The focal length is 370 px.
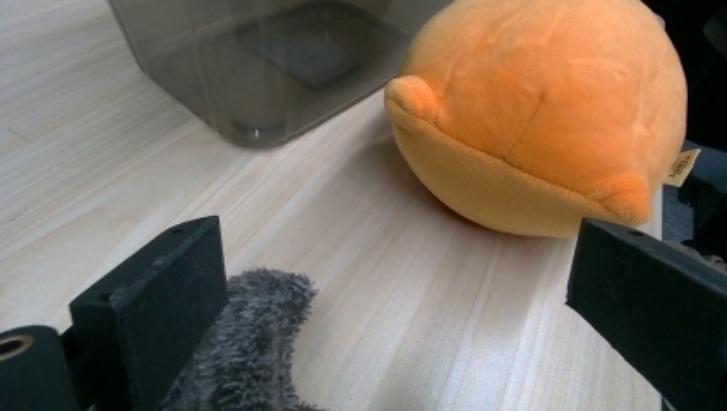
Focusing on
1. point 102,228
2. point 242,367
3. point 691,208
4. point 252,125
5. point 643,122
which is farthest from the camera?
point 691,208

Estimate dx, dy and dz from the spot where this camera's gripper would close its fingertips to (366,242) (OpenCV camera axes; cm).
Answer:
(-0.8, 1.0, 7.0)

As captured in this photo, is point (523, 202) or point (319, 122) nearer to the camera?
point (523, 202)

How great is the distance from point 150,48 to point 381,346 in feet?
0.668

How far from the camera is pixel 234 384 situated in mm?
92

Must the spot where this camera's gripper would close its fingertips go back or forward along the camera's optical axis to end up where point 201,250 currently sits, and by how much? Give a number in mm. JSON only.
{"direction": "back", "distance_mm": 35}

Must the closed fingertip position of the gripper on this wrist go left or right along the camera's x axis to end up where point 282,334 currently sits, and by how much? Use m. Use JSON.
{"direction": "left", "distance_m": 0.037}

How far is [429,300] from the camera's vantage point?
169 millimetres

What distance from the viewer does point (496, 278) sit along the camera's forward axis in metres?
0.181

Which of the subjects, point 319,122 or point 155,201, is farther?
point 319,122

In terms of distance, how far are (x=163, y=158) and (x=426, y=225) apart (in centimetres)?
14.4

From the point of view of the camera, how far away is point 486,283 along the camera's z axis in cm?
17.8

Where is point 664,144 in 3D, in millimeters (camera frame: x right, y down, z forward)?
(115, -24, 142)

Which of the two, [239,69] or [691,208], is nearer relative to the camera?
[239,69]

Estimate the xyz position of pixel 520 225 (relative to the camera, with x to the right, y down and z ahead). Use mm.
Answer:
(67, 8, 160)

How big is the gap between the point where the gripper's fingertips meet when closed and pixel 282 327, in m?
0.050

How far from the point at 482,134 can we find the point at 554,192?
3.4 centimetres

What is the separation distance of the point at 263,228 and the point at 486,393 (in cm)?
12.1

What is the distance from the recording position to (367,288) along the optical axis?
0.168 m

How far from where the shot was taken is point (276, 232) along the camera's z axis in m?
0.180

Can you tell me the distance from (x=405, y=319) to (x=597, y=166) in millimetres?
95

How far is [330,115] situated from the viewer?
0.777 feet

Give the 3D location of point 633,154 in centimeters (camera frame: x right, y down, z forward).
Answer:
(9.7, -1.8, 13.3)

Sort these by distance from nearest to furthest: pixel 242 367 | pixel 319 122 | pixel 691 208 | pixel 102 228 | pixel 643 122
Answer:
pixel 242 367
pixel 643 122
pixel 102 228
pixel 319 122
pixel 691 208

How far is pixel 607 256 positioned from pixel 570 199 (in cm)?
6.7

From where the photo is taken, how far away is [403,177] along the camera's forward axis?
0.214 metres

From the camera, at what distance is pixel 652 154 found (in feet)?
0.452
